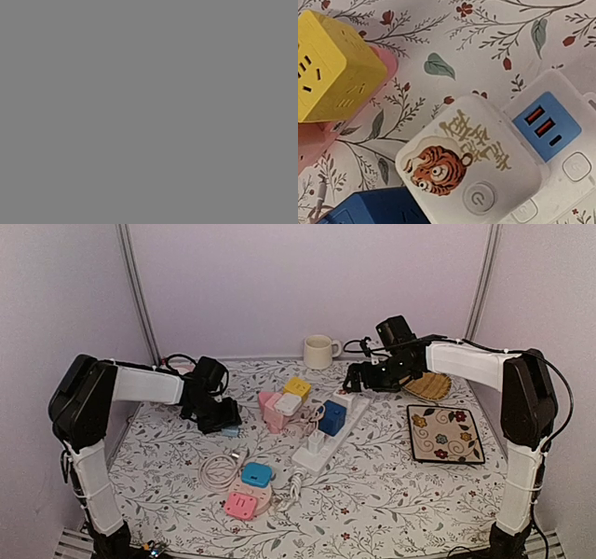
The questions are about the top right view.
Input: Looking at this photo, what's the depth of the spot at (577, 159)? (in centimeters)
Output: 16.6 centimeters
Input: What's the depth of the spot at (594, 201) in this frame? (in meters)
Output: 0.183 meters
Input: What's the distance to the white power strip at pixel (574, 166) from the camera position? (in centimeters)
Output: 16.6 centimeters
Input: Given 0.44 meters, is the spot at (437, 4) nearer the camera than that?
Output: yes
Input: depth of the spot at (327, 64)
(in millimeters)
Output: 183 millimeters
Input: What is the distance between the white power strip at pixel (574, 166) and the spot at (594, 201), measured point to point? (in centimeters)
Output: 4.2 centimeters
